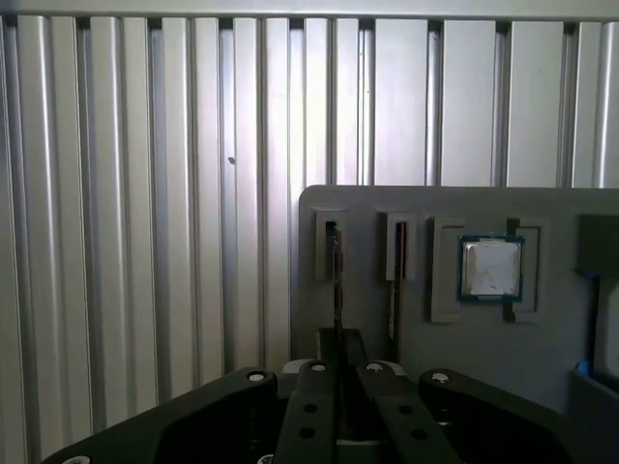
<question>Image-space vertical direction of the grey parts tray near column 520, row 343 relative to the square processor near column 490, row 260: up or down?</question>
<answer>Down.</answer>
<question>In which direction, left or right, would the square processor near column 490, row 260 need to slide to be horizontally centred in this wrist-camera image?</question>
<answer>Left.</answer>
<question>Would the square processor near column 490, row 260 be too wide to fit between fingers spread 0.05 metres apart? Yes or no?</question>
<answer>No.</answer>
